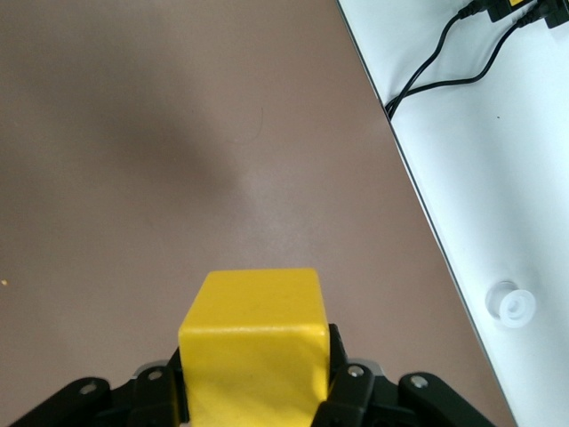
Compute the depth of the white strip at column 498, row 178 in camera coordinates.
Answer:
Looks like 0.481 m.
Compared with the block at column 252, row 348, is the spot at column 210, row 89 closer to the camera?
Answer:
No
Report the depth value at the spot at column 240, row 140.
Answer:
Depth: 0.408 m.
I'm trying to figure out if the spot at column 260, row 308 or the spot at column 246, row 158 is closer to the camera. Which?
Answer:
That's the spot at column 260, row 308.
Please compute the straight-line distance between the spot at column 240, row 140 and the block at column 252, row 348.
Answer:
Best guess: 0.326 m.
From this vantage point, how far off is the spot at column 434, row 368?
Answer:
That's 0.496 m.
